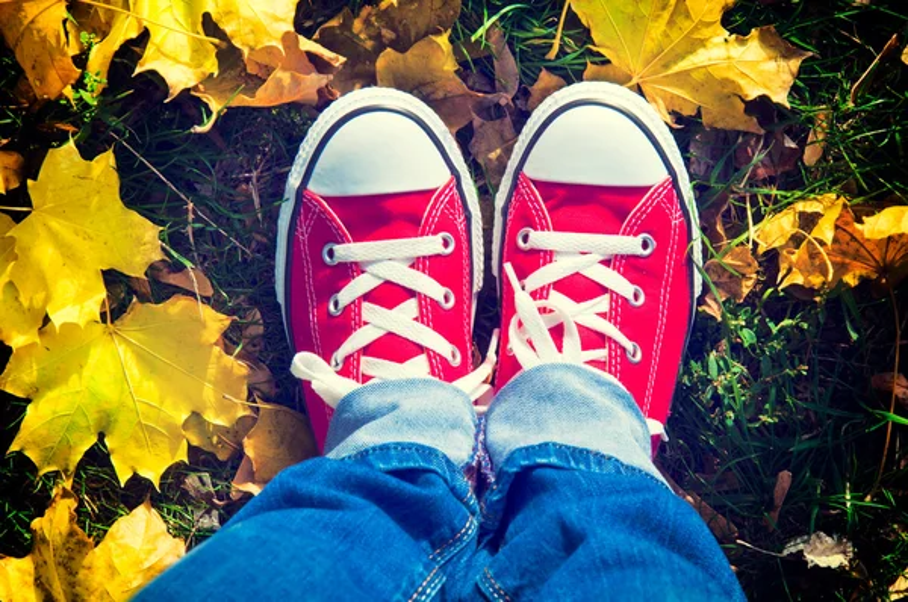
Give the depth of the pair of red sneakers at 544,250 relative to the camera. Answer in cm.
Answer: Approx. 56.2 cm.
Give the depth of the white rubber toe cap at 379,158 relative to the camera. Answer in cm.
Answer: Approx. 54.9 cm.
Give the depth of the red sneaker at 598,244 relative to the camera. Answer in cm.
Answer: Approx. 55.6 cm.
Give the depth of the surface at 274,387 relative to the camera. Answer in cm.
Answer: Approx. 58.9 cm.
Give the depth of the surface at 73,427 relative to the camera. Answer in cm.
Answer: Approx. 54.4 cm.
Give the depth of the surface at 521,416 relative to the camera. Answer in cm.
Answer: Approx. 48.9 cm.
